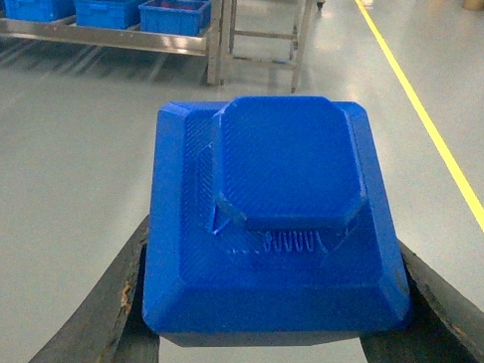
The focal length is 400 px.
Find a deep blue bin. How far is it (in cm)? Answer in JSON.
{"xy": [270, 216], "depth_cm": 6.3}
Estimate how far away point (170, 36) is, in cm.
223.6
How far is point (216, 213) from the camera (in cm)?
6.9
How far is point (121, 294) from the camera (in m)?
0.067
